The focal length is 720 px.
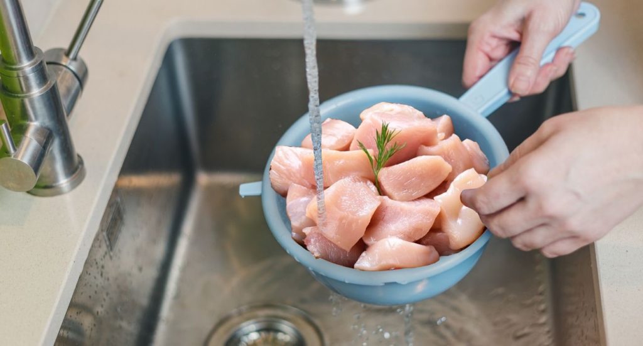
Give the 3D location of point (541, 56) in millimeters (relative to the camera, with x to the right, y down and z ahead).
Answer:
(289, -153, 942)

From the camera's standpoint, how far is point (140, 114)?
1.00 metres

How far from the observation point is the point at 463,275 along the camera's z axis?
2.63 ft

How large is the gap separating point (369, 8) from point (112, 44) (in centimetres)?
40

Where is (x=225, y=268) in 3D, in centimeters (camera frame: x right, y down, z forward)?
(-15, 15, 112)

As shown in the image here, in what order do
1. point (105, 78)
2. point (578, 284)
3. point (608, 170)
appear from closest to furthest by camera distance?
1. point (608, 170)
2. point (578, 284)
3. point (105, 78)

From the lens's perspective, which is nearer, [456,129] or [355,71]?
[456,129]

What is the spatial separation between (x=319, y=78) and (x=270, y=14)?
132 millimetres

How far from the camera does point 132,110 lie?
0.98 meters

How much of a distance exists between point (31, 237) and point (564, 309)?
661mm

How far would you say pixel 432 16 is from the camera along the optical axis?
43.3 inches

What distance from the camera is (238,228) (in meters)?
1.17

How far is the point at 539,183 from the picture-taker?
2.12 ft

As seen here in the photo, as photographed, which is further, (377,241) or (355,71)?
(355,71)

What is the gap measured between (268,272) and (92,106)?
36cm

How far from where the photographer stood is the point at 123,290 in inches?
37.4

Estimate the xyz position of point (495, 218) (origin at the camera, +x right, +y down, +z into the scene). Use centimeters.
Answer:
(17, 4, 70)

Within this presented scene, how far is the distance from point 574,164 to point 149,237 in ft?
2.06

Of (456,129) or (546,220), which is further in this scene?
(456,129)

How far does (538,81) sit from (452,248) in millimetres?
315

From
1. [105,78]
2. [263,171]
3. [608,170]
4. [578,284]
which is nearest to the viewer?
[608,170]

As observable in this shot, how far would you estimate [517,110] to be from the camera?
3.66ft

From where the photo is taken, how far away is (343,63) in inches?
45.2
